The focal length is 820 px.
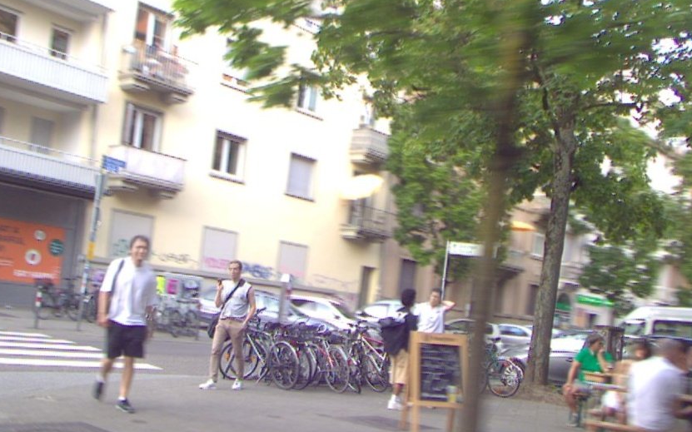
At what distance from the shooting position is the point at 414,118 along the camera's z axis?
5.50 m

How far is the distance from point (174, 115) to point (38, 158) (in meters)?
6.04

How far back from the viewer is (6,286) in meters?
23.5

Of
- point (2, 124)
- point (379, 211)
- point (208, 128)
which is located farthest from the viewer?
point (379, 211)

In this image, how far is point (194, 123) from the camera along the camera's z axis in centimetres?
2908

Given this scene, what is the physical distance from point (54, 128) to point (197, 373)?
15.2 m

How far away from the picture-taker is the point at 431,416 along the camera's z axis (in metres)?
11.1

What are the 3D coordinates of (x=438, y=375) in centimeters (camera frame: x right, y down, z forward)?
(101, 170, 907)

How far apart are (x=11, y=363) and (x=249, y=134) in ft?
65.9

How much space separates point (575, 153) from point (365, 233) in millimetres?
18584

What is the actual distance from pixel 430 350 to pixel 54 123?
20.5 metres

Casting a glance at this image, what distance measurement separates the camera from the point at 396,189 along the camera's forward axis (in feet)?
108

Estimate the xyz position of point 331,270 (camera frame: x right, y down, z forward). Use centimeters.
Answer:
(-70, 227, 3486)

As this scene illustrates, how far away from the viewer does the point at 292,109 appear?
6794 mm

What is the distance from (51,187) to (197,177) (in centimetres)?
712

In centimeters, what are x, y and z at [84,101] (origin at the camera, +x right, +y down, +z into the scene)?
(-801, -338, 2497)

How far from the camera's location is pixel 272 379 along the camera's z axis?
12689 millimetres

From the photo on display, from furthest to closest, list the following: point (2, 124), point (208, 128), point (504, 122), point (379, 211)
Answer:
point (379, 211)
point (208, 128)
point (2, 124)
point (504, 122)

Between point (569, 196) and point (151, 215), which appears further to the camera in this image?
point (151, 215)

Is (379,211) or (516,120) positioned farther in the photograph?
(379,211)

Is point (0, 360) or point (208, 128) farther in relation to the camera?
point (208, 128)

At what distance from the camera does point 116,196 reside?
26.6 meters

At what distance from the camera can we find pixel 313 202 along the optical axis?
1334 inches
